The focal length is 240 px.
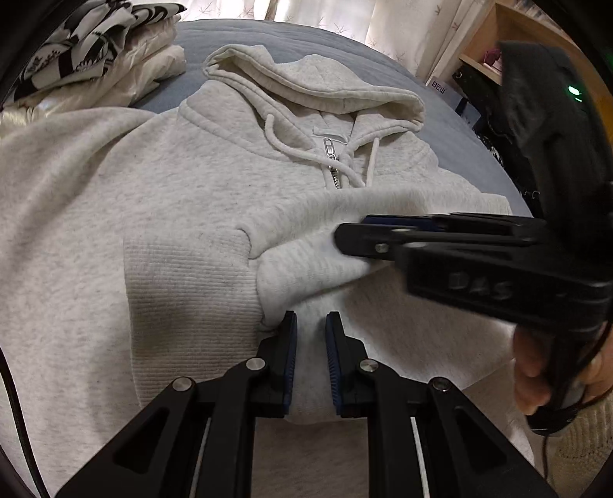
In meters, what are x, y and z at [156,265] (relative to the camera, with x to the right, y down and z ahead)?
(-0.061, 0.006, 0.083)

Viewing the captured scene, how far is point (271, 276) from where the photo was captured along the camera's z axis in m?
0.10

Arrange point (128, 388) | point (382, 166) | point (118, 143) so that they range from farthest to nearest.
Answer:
point (382, 166) → point (118, 143) → point (128, 388)

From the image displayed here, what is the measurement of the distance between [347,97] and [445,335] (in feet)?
0.80

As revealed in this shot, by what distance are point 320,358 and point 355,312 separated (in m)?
0.03

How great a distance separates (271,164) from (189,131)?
0.07m

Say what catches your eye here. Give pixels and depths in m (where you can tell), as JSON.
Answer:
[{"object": "light grey fleece zip-neck hoodie", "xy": [215, 199], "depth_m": 0.137}, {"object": "black-and-white patterned cloth", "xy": [87, 40]}, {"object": "blue-grey quilted bed", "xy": [292, 40]}]

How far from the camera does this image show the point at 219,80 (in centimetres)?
17.1

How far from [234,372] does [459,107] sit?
1.29 m

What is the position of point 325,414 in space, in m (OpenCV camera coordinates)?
(0.009, 0.076, 0.091)

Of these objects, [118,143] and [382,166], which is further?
[382,166]

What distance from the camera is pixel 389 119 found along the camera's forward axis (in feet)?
0.79

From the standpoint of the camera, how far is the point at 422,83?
65.1 cm

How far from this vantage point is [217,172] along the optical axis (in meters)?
0.15

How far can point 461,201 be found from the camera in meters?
0.22

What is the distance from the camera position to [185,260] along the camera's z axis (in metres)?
0.09

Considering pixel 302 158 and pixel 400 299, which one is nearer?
pixel 400 299

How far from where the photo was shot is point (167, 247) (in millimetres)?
89
